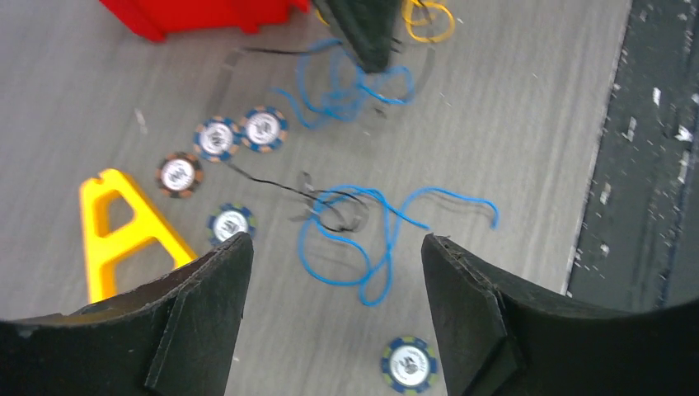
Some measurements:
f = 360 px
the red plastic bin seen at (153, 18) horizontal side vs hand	left
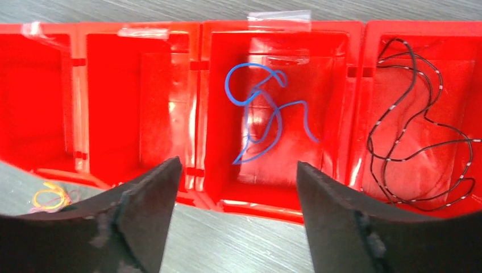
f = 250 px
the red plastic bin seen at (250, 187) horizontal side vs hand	right
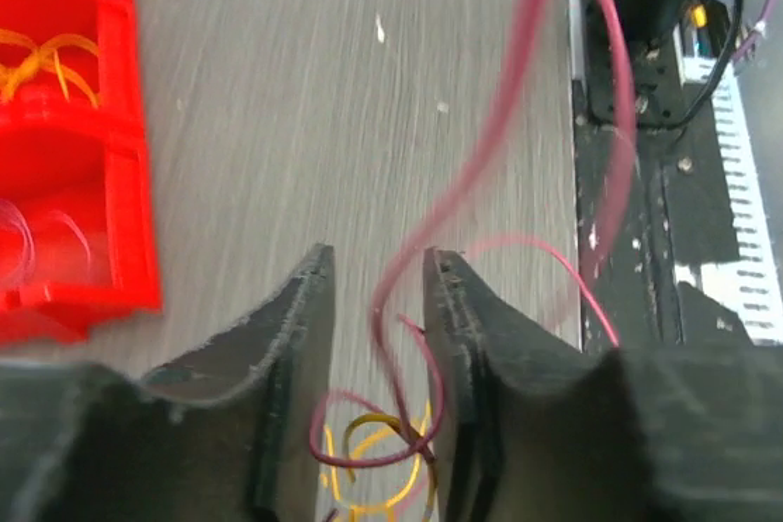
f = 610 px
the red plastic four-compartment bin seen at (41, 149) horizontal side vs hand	left
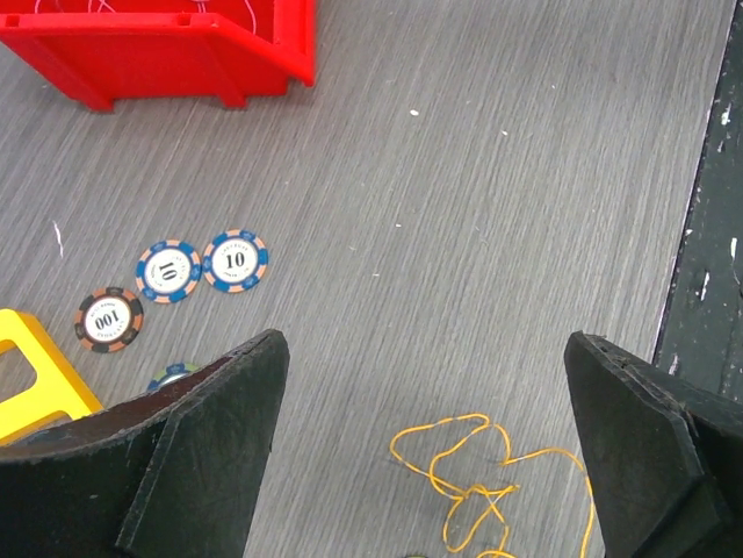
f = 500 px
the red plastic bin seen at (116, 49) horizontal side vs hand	left
